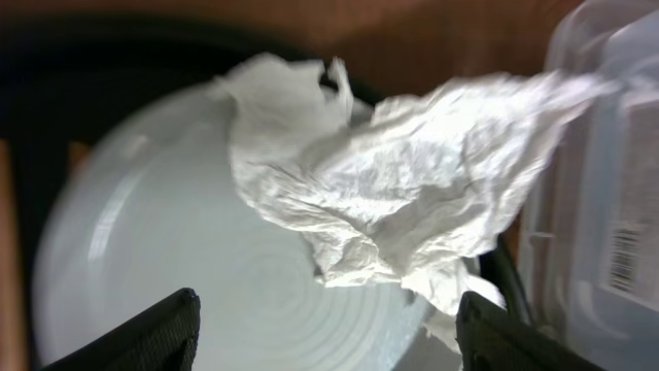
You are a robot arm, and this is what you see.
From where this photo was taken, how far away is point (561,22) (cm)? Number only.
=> 17.5
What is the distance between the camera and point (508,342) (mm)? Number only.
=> 68
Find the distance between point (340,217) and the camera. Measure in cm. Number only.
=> 15.5
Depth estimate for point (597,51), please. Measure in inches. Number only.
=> 6.8
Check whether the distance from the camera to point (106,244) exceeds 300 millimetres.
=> no
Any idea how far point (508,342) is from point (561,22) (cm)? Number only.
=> 18.1
